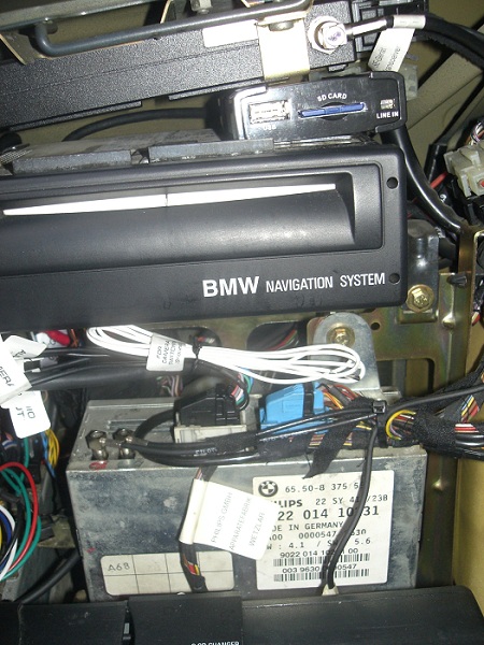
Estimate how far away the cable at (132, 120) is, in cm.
32.5
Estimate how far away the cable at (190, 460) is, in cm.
30.7
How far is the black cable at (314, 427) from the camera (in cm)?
29.0
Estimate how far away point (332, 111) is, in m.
0.27
